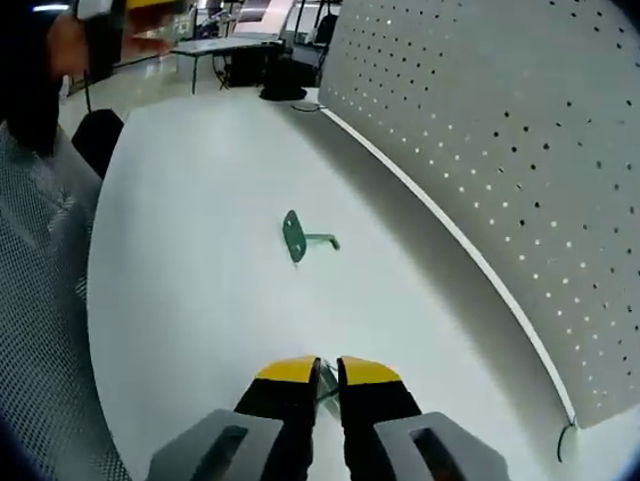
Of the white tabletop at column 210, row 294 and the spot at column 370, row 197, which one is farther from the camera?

When the spot at column 370, row 197 and the white tabletop at column 210, row 294 are compared by camera distance, the farther is the spot at column 370, row 197.

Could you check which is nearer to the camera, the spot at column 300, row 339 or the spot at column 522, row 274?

When the spot at column 300, row 339 and the spot at column 522, row 274 are compared by distance to the camera, the closer is the spot at column 300, row 339.

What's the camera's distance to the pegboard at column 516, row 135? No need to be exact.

The depth of the pegboard at column 516, row 135 is 6 inches.

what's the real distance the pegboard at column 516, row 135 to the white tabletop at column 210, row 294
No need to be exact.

Between the pegboard at column 516, row 135 and the white tabletop at column 210, row 294, the distance is 12 inches.

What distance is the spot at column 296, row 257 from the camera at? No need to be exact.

From where the picture was taken, the spot at column 296, row 257 is about 7 inches away.

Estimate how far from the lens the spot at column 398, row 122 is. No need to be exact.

From the look of it, the spot at column 398, row 122 is 11 inches from the camera.

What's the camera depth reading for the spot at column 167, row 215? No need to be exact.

Relative to the camera, the spot at column 167, row 215 sits at a depth of 7 inches.

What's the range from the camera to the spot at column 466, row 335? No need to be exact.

The estimated depth of the spot at column 466, row 335 from the camera is 7 inches.

